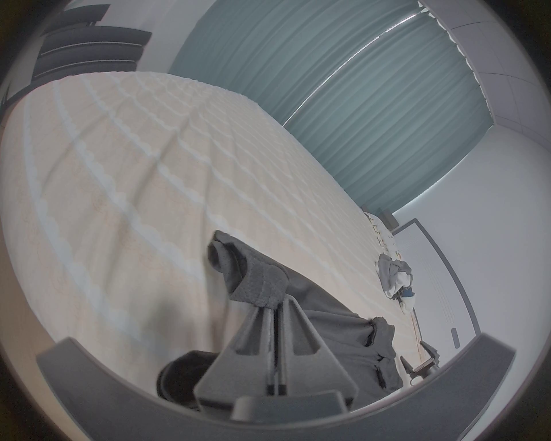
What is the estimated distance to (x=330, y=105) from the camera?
3.810 feet

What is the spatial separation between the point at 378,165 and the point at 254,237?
1.78 metres

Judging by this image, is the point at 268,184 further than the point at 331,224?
No

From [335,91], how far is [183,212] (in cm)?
166.0

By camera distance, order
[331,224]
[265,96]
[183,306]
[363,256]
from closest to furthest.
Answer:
[183,306], [331,224], [363,256], [265,96]

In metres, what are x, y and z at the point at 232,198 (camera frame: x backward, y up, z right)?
(-0.228, 0.034, -0.066)

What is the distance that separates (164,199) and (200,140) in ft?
0.54

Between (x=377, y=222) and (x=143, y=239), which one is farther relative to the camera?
(x=377, y=222)

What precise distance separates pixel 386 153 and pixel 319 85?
97.8cm

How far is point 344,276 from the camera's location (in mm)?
334

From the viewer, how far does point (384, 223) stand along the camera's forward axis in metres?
1.58

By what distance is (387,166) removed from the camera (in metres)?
1.35

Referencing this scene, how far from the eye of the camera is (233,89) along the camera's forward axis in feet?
3.97

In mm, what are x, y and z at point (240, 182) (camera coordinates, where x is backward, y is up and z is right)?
(-265, 69, -61)

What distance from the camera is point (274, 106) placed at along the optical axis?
4.159 ft

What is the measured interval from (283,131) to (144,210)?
1.05m

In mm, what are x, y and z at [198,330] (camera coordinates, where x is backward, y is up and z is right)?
(-104, -96, -67)

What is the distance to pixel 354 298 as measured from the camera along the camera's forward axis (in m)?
0.31

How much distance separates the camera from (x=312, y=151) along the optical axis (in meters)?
1.47

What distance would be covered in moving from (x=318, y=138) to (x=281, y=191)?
4.451 ft

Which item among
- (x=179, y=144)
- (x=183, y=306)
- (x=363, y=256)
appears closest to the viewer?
(x=183, y=306)

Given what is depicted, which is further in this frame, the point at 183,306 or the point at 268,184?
the point at 268,184

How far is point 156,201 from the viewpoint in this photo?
0.461 feet
